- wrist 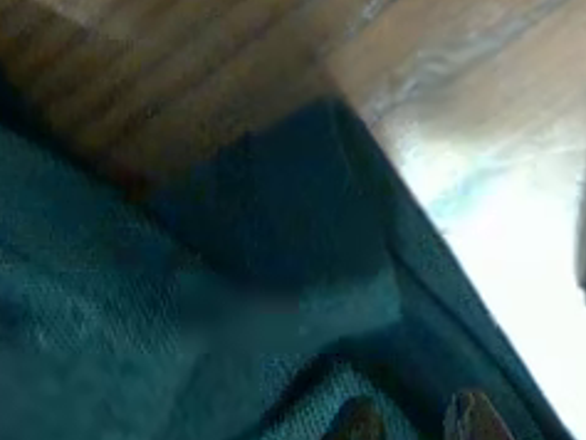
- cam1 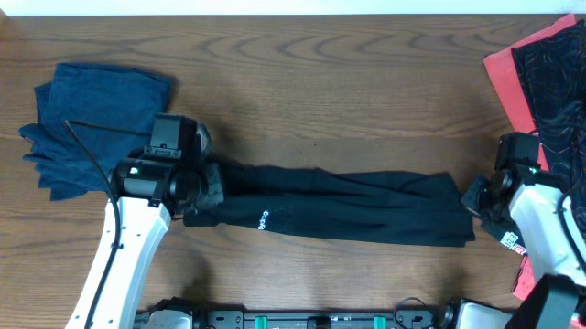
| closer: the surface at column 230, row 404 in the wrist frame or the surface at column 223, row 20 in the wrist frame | the surface at column 223, row 20 in the wrist frame |
